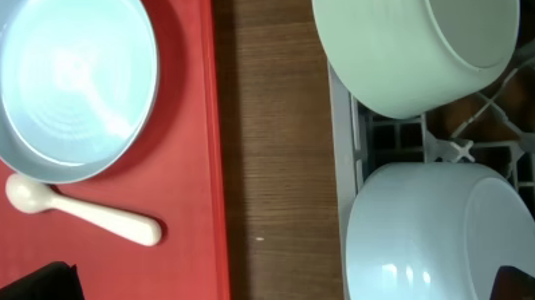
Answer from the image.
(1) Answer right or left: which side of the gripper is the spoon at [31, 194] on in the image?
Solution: Left.
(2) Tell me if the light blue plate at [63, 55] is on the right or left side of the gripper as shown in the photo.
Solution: Left.
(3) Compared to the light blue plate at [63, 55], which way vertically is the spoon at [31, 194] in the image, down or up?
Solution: Down.
